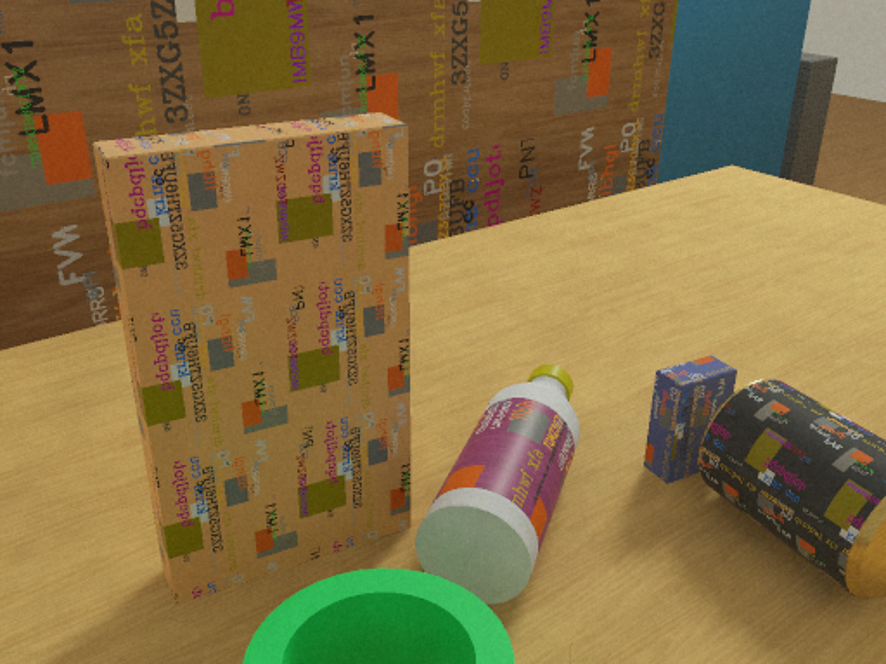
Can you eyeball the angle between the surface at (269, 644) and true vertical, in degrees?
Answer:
90 degrees
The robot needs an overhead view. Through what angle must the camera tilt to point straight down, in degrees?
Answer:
64 degrees
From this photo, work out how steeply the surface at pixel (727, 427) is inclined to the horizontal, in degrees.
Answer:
56 degrees
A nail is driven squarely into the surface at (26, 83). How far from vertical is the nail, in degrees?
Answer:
90 degrees
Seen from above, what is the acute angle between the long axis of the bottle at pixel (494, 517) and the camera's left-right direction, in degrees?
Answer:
72 degrees
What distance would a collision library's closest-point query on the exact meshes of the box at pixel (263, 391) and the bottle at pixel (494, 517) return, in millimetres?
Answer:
19 mm
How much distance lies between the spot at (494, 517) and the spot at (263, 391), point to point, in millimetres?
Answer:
123 mm
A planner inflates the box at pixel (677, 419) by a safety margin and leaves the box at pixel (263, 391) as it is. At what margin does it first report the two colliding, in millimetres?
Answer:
155 mm
